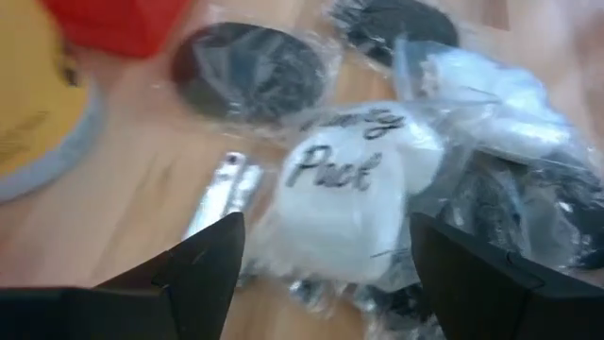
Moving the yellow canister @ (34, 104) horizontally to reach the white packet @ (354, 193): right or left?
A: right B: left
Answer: A: right
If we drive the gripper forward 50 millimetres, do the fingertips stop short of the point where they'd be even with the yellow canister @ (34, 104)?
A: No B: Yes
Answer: A: No
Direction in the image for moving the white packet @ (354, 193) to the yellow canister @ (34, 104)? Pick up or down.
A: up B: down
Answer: A: up
